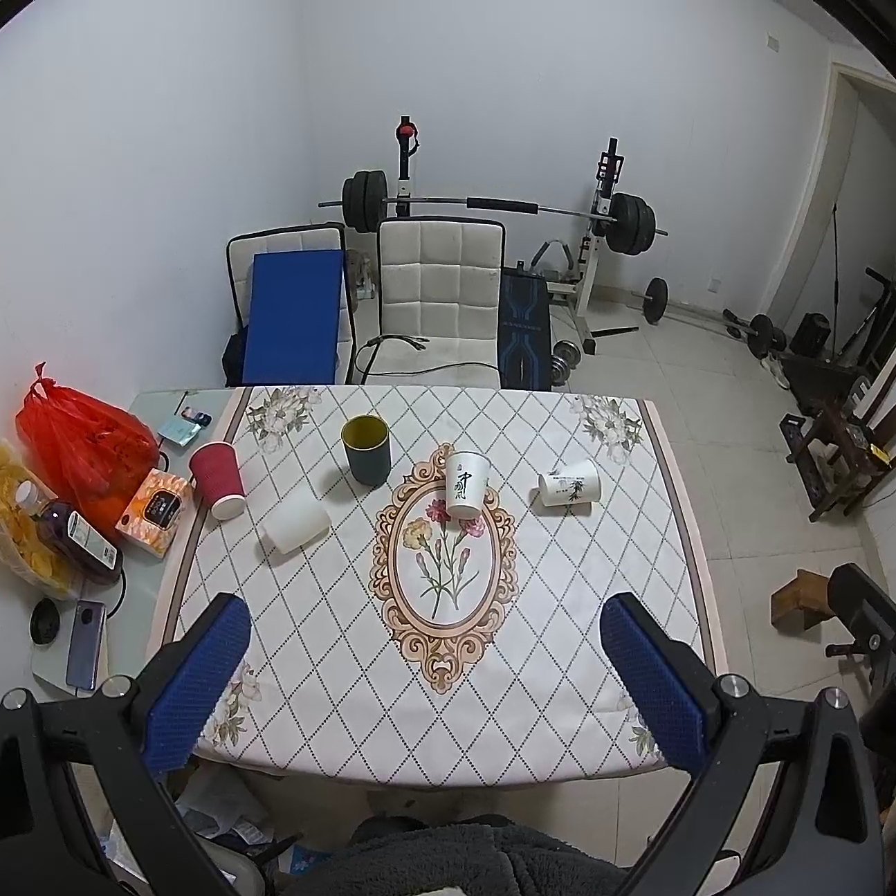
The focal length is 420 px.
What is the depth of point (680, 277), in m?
2.308
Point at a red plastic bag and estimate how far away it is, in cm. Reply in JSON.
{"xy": [95, 451], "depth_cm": 61.1}
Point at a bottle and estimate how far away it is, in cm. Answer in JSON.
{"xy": [61, 529], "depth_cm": 48.0}
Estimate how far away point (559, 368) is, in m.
1.964
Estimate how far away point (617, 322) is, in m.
2.402
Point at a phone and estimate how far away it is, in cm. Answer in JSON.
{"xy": [84, 651], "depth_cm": 51.7}
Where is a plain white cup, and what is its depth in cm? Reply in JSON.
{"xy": [299, 519], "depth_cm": 63.7}
